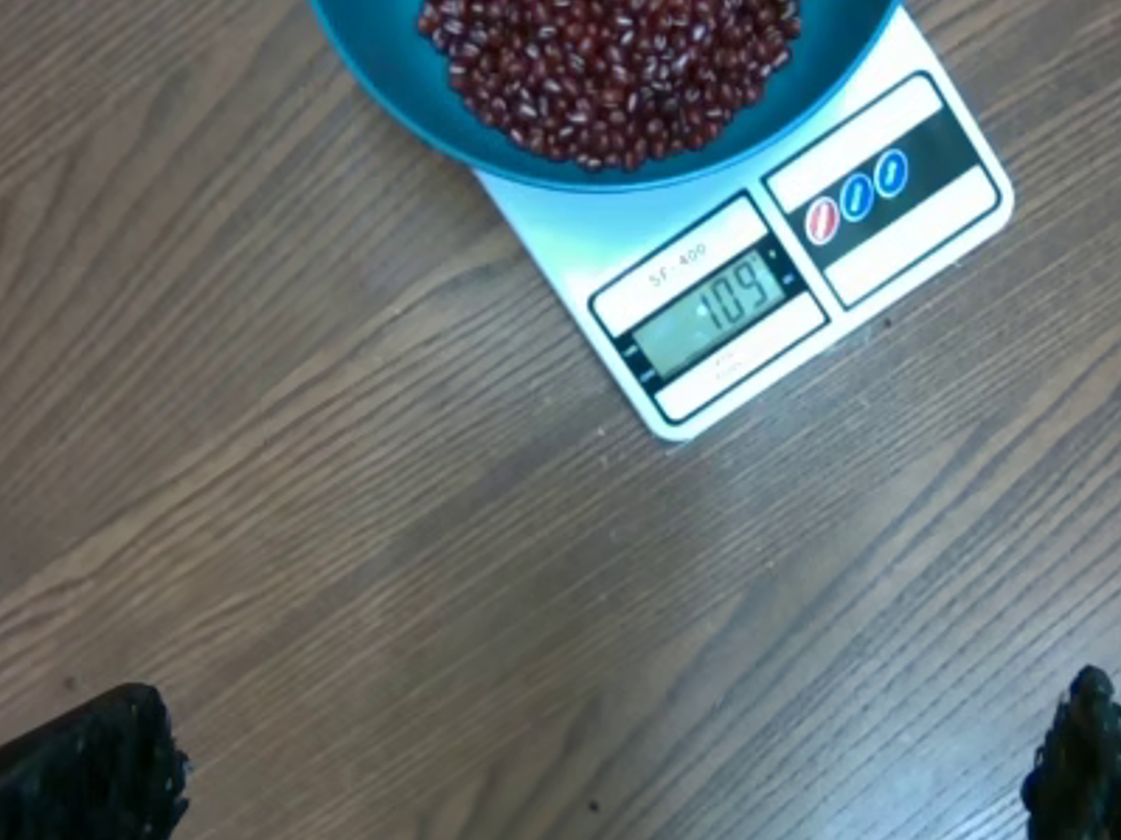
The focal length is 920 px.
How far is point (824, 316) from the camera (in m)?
0.322
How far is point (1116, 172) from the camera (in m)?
0.332
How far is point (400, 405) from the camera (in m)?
0.343
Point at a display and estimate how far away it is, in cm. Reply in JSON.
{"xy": [737, 296], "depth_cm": 32.1}
